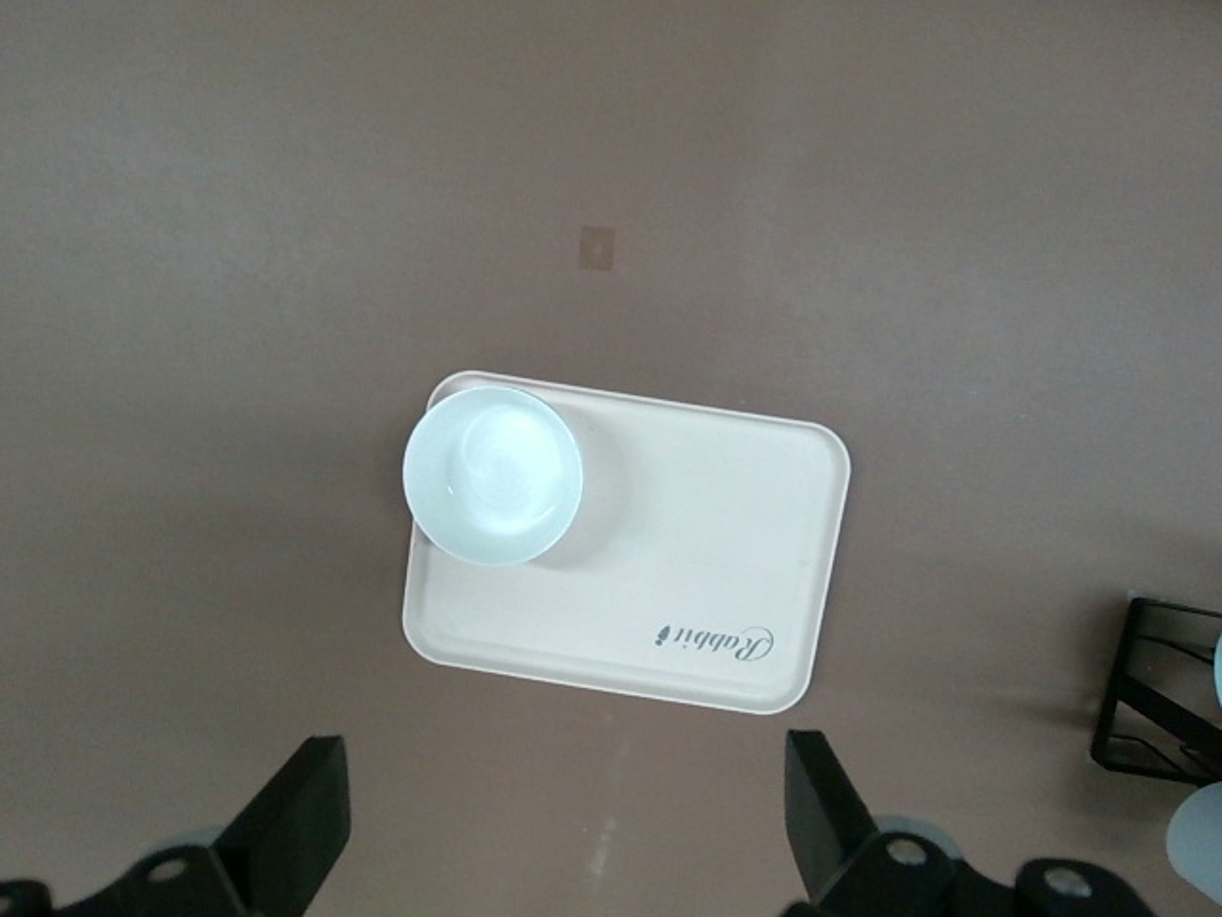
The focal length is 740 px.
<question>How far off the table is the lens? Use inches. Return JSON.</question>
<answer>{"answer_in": 21.0}</answer>
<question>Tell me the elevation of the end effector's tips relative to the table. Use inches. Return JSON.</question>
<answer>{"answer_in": 14.9}</answer>
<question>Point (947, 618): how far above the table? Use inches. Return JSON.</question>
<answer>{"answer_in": 0.0}</answer>
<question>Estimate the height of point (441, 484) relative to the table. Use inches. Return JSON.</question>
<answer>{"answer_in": 1.3}</answer>
